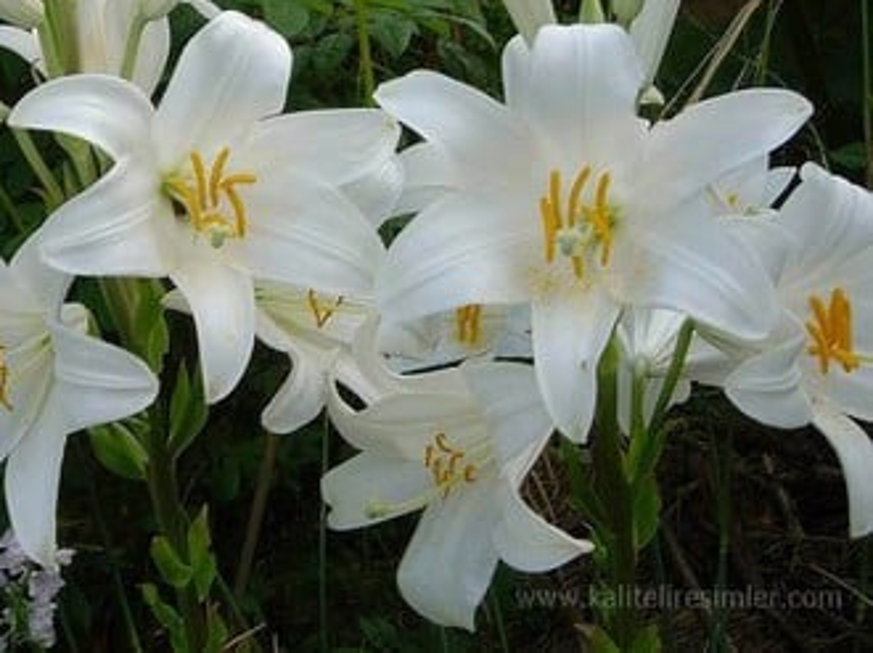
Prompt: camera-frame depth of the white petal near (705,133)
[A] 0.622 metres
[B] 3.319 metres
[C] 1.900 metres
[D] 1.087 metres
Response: [A]

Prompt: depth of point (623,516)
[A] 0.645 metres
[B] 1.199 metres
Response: [A]

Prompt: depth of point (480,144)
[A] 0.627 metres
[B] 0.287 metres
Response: [A]

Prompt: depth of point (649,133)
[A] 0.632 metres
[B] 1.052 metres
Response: [A]

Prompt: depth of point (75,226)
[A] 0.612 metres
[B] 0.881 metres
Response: [A]

